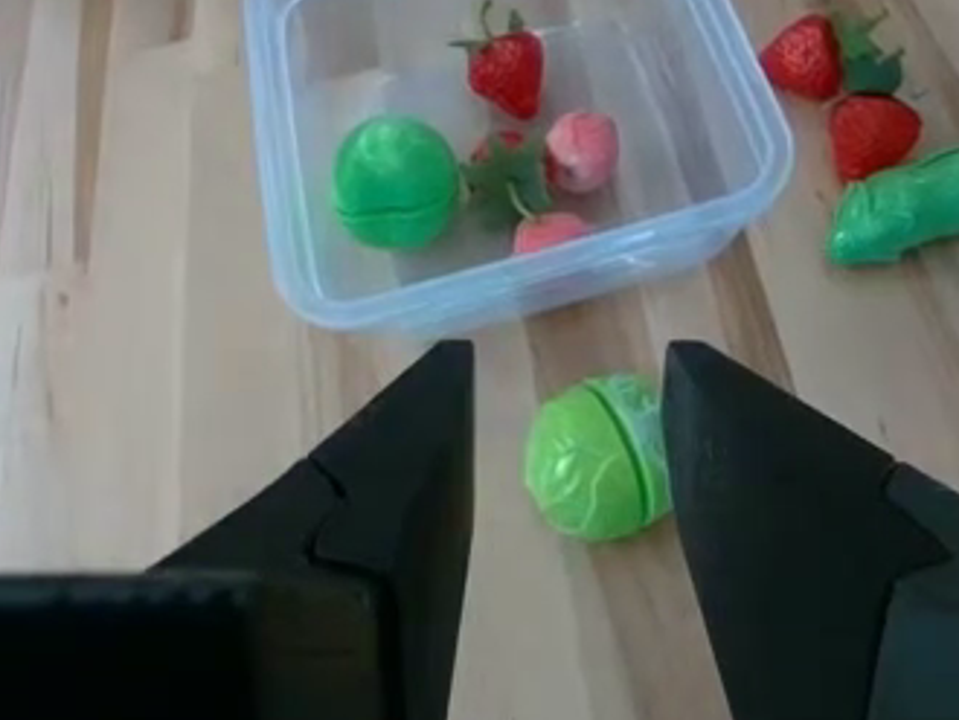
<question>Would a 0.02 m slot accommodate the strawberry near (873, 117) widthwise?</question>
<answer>No.</answer>
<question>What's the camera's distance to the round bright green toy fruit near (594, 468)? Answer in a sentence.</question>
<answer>The image puts the round bright green toy fruit near (594, 468) at a depth of 0.290 m.</answer>
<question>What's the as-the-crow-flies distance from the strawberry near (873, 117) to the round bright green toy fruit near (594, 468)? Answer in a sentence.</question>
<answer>The 3D distance between the strawberry near (873, 117) and the round bright green toy fruit near (594, 468) comes to 0.165 m.</answer>
